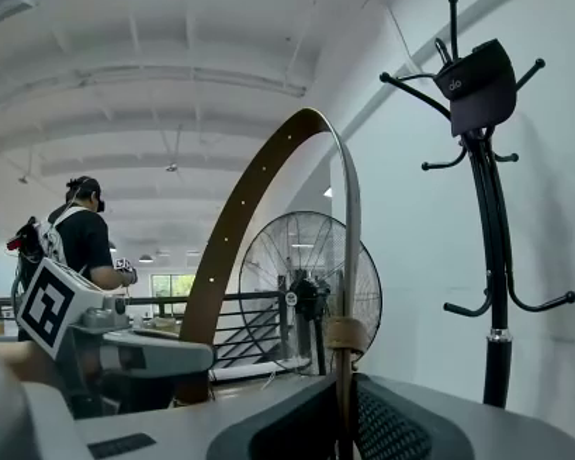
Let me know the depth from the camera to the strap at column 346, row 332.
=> The depth is 9.3 centimetres.
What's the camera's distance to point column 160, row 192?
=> About 497.0 centimetres.
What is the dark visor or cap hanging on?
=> It is hanging on the black coat stand by the wall.
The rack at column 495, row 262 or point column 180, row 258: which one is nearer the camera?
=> It's the rack at column 495, row 262.
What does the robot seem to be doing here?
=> Handling a brown belt
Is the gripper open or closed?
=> The gripper looks closed on the brown belt.
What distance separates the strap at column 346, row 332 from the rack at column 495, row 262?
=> ~37.9 centimetres
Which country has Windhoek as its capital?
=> Windhoek is the capital of Namibia.
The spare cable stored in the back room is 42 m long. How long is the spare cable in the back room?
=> 42 m
